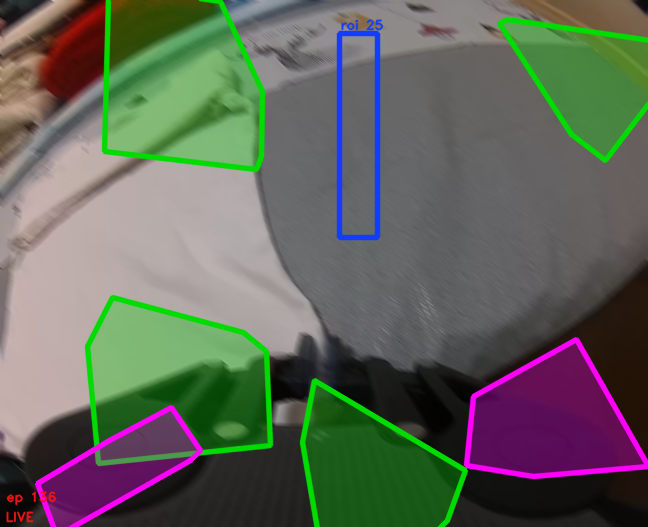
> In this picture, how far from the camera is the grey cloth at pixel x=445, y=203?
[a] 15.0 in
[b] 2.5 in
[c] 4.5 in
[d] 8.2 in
[d] 8.2 in
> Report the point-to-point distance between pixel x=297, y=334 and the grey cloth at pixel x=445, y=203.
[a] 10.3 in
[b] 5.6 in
[b] 5.6 in
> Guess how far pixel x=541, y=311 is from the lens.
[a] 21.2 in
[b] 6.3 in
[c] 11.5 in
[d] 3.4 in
[b] 6.3 in
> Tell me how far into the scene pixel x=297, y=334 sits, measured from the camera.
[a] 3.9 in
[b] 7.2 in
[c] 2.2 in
[b] 7.2 in
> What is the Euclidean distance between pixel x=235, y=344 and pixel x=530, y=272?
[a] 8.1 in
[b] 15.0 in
[a] 8.1 in
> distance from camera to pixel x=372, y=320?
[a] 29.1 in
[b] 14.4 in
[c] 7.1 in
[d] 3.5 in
[c] 7.1 in
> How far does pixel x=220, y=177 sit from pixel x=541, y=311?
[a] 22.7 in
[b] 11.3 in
[b] 11.3 in
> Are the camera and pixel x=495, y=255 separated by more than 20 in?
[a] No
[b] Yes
[a] No
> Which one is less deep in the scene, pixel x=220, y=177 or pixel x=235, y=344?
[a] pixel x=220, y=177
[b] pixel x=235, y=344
[b] pixel x=235, y=344
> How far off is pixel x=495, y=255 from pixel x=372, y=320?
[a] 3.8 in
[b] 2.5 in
[a] 3.8 in
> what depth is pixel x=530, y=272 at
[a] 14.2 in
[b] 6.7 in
[b] 6.7 in
